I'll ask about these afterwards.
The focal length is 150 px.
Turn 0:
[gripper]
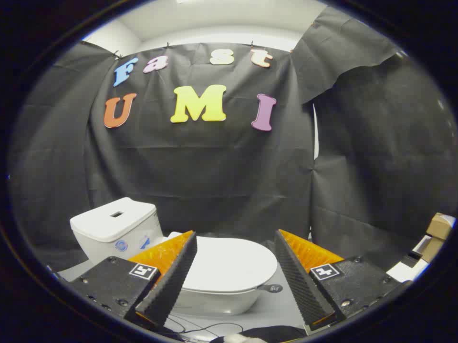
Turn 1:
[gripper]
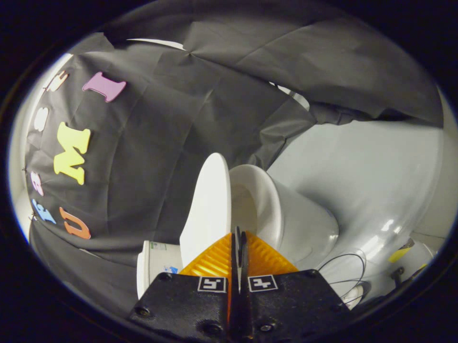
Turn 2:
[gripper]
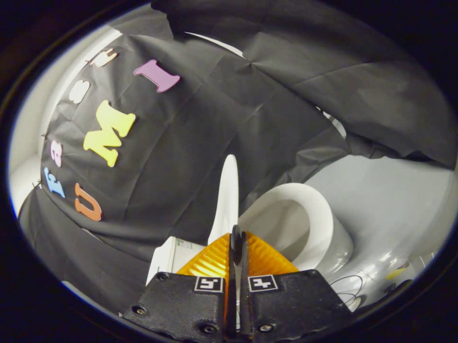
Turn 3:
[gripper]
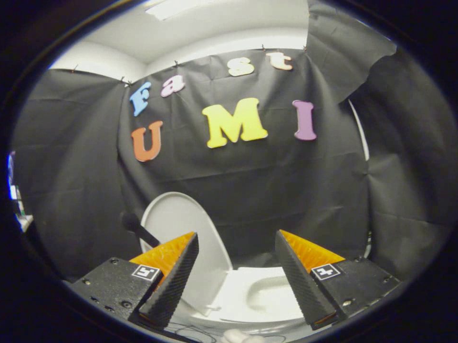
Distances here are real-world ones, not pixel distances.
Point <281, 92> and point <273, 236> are 46.7 inches apart.
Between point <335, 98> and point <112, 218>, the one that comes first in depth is point <335, 98>.
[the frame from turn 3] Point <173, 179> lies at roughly 42.0 inches from the camera.
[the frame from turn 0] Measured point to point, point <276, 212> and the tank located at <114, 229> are 42.0 inches apart.
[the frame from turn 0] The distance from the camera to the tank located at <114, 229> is 14.5 inches.
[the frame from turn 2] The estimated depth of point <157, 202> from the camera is 38.1 inches.
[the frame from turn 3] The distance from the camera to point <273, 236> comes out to 39.1 inches.
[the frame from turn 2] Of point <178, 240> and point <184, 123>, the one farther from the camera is point <184, 123>.
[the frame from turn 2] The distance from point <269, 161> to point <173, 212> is 31.8 inches.
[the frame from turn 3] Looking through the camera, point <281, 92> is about 35.4 inches away.
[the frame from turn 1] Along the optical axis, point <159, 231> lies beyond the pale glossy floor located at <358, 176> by 23.8 inches.
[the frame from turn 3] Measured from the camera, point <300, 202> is 36.9 inches away.
